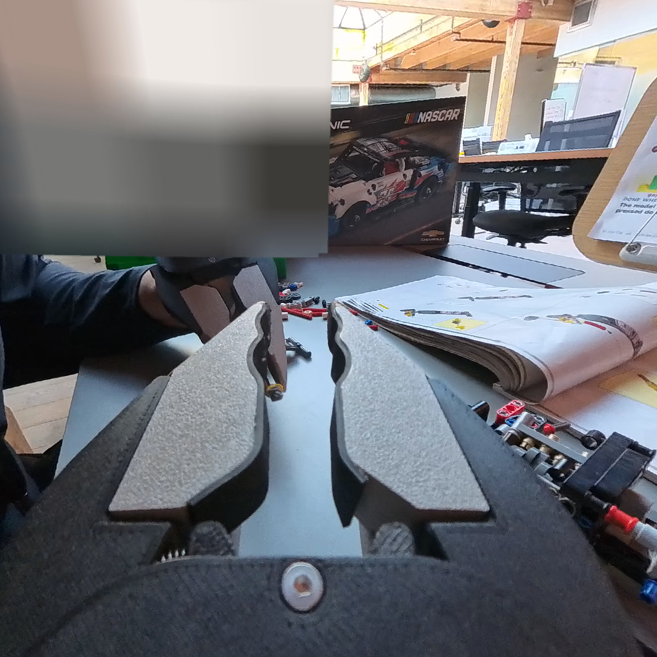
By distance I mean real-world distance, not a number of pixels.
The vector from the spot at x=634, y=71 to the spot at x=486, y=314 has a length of 507.8 cm.
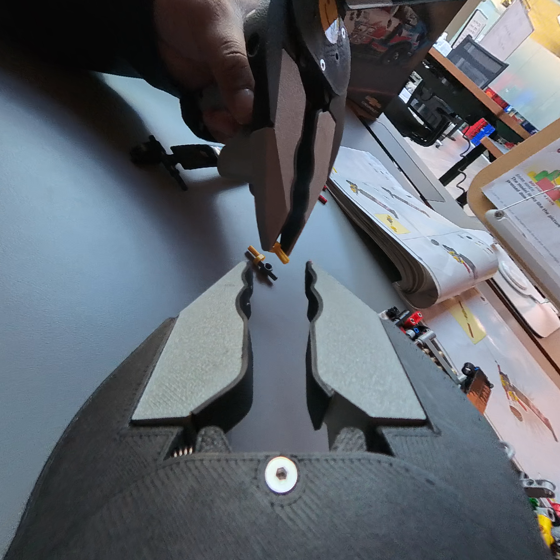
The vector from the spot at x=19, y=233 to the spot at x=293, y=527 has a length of 19.3 cm.
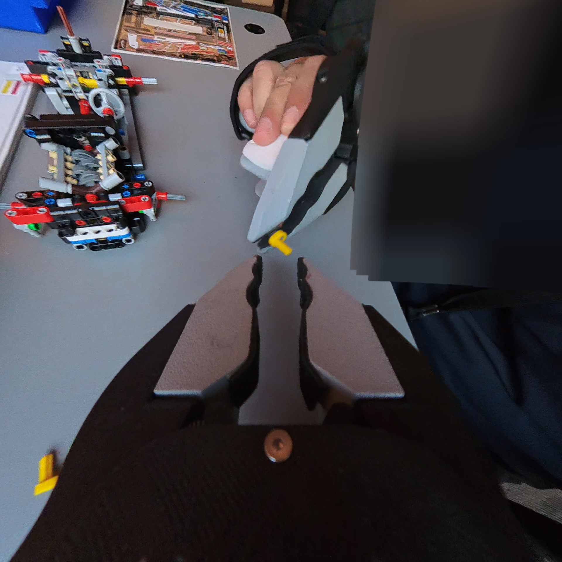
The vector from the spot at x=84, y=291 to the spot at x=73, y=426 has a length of 8.7 cm.
